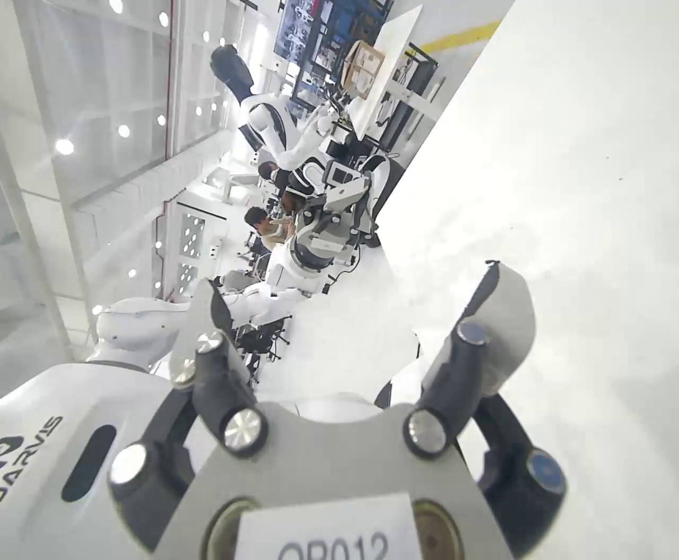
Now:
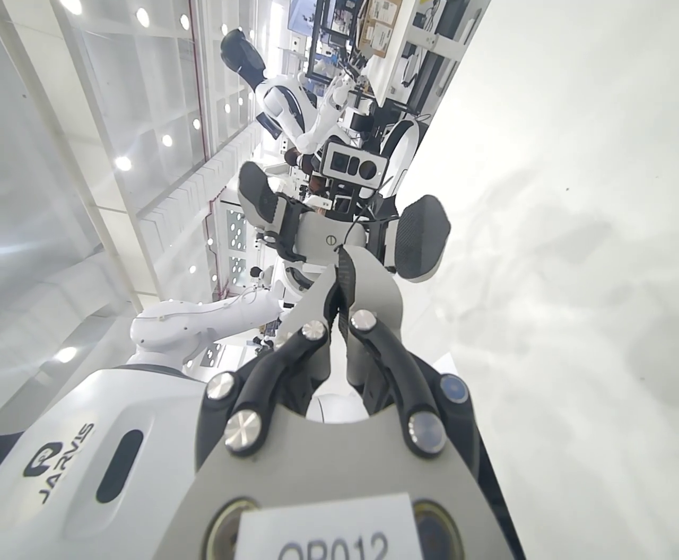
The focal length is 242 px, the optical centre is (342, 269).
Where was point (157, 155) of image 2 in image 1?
[108, 144]
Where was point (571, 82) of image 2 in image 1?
[519, 154]
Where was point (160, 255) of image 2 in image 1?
[94, 253]
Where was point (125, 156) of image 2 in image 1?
[68, 139]
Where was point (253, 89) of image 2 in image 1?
[239, 101]
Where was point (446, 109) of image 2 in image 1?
[425, 154]
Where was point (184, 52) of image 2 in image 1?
[158, 48]
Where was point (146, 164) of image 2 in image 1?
[92, 151]
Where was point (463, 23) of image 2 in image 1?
[431, 85]
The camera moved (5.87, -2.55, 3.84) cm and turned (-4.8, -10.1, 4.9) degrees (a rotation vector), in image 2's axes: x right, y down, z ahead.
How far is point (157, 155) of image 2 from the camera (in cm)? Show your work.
Match in image 1: (108, 144)
Lens distortion: too large to triangulate
Depth by eye ≈ 405.0 cm
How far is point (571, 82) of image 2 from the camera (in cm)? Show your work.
Match in image 1: (519, 154)
Lens distortion: small
With the camera's turn undone = (519, 154) rotated by (4.8, 10.1, -4.9) degrees = (593, 85)
Disparity in x = 593 - 571 = 22 px
Pixels from centre = 593 - 342 = 251 px
Depth = (focal length * move right - pixels from centre * move ahead) / disparity = (242 * 5.87 - 251 * 3.84) / 22 = (1420.54 - 963.84) / 22 = 456.7 / 22 = 20.8 cm
